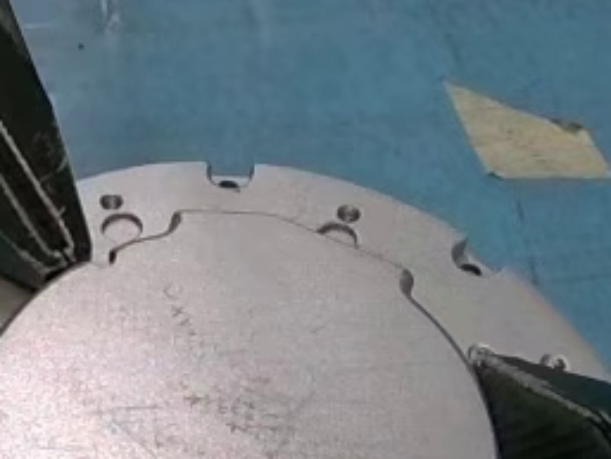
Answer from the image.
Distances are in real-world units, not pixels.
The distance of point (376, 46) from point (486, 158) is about 4 cm.
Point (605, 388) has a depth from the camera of 9 cm.
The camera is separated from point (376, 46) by 21 cm.
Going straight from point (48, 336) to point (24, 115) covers 3 cm.
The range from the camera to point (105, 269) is 10 cm.
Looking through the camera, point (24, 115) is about 11 cm away.
